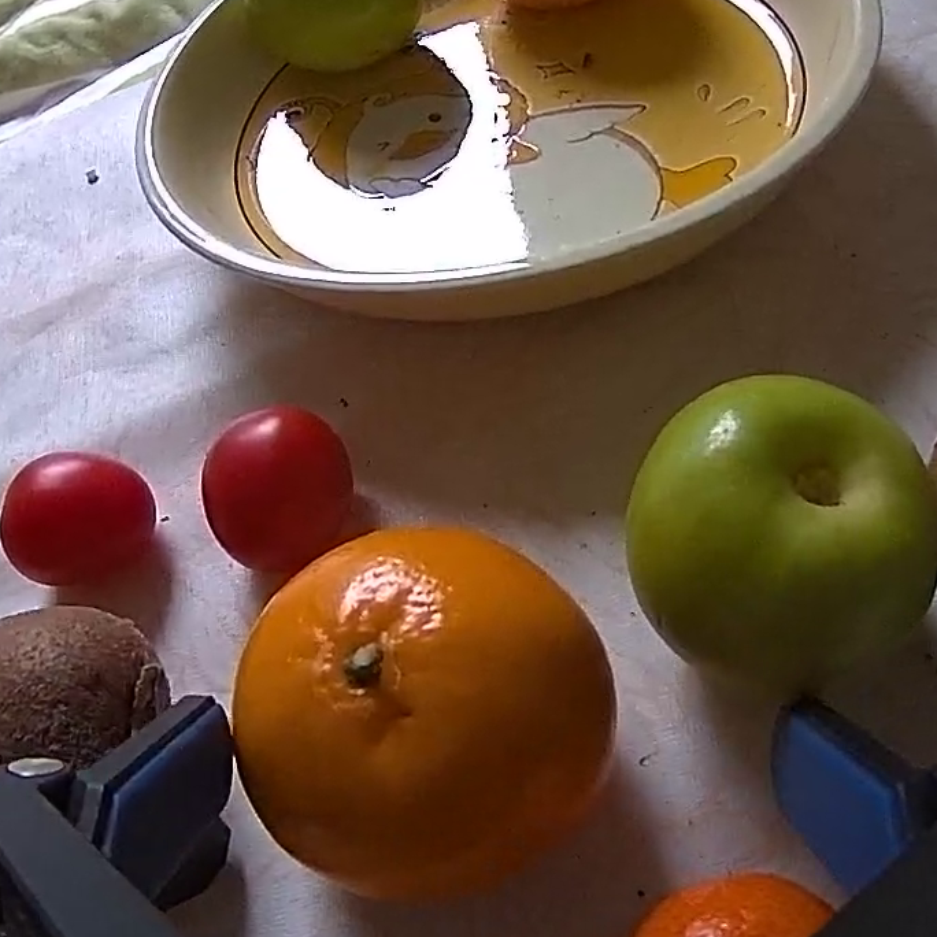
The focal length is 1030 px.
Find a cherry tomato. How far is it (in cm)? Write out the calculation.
Pixel: (276, 473)
Endpoints: (277, 406), (277, 571)
Size in the image = 571 − 406 = 165 px
Real size ≈ 3.3 cm
Depth = focal length × real size ÷ size in the image = 1030 × 3.3 ÷ 165 = 20.6 cm
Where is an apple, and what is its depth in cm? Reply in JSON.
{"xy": [786, 522], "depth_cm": 14.2}
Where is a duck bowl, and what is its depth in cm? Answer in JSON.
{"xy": [519, 163], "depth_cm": 25.7}
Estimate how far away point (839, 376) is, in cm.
20.8
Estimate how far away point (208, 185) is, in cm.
26.2
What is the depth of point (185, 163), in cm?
25.9
